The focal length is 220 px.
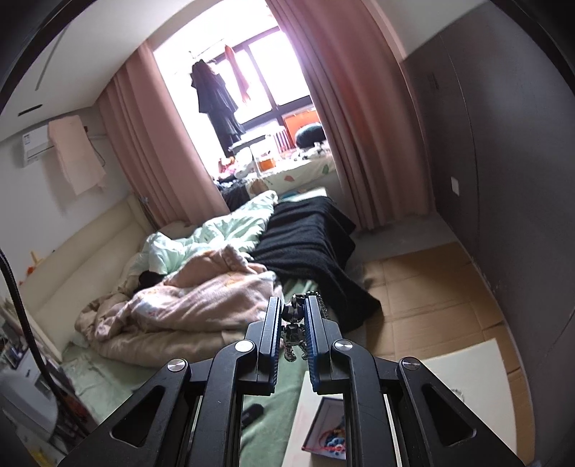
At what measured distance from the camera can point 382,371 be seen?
0.067 meters

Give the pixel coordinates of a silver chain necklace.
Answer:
(293, 323)

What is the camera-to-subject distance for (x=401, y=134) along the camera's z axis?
1.176m

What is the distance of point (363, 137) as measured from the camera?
49.92 inches

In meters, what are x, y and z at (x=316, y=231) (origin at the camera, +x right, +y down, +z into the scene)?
(0.117, -0.071, 0.991)

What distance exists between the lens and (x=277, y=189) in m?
1.694

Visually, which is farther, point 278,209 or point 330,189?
point 330,189

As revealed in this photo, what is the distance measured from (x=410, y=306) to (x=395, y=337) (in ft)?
0.621

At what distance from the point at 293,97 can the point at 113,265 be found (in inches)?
101.92

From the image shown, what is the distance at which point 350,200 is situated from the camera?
1.501 metres

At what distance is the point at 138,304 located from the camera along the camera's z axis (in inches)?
27.17

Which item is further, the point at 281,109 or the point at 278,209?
the point at 281,109

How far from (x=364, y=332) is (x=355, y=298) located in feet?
0.672

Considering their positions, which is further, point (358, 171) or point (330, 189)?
point (330, 189)

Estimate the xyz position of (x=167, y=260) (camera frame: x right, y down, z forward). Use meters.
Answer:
(-0.660, 0.070, 1.062)

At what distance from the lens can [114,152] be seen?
5.473 feet

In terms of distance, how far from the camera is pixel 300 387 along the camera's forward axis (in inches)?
17.00

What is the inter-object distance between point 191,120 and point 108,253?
1475 millimetres
